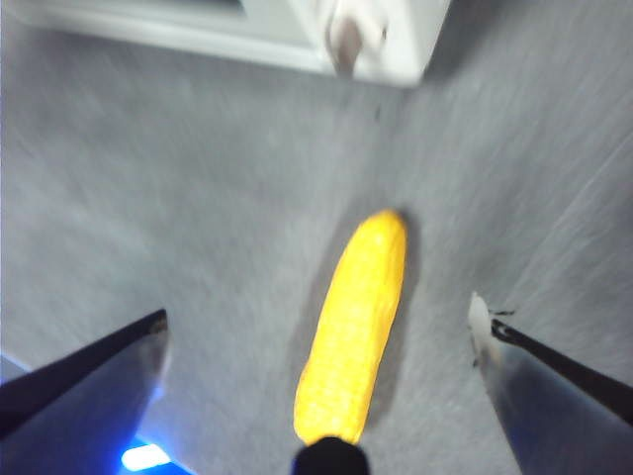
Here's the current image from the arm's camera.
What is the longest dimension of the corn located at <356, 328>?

It's about 12.9 centimetres long.

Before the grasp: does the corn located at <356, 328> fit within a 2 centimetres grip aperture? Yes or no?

no

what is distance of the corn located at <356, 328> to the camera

About 23.9 centimetres.

